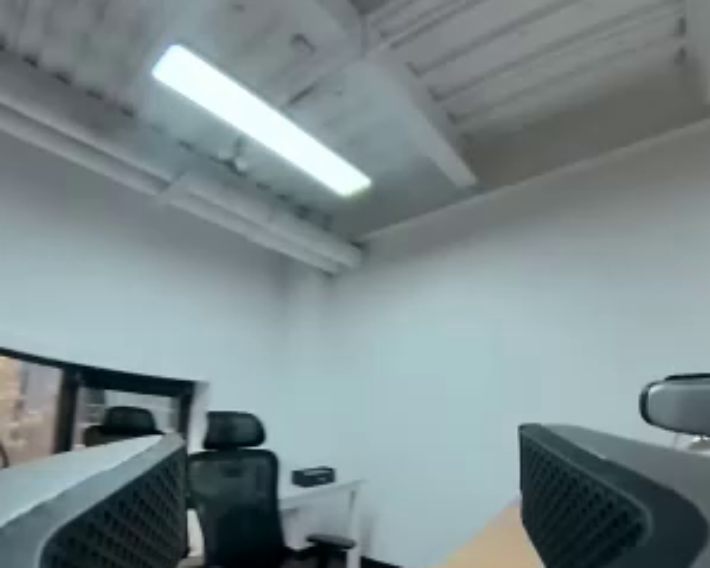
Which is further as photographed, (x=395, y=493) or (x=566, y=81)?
(x=395, y=493)

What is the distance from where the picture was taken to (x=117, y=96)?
1.749 metres

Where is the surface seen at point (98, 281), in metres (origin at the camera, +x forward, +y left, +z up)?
(1.939, 1.561, -0.008)

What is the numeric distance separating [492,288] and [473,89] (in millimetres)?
1265

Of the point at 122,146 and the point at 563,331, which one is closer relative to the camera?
the point at 122,146

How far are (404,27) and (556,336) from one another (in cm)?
191.2

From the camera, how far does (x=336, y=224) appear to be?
3.073 meters

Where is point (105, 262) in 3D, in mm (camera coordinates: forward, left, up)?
(1981, 1544, 111)

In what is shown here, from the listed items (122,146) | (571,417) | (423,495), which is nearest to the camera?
(122,146)

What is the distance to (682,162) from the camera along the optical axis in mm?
1636

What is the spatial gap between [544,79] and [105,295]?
297.0cm

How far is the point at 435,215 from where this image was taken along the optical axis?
2537 millimetres

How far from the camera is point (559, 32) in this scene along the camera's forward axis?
4.809 feet

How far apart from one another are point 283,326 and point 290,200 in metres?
1.092

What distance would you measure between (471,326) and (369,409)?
98.0 centimetres

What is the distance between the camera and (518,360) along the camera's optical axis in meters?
2.077

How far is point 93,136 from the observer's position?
1380 mm

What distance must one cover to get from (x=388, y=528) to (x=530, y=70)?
313.3cm

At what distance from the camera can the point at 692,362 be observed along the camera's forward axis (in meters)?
1.485

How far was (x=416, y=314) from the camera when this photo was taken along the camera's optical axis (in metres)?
2.555

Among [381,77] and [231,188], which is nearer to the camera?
[381,77]

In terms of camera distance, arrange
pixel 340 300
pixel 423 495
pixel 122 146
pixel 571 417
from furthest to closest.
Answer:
pixel 340 300, pixel 423 495, pixel 571 417, pixel 122 146

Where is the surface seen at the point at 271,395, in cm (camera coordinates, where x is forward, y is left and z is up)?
(287.5, 68.0, -92.1)
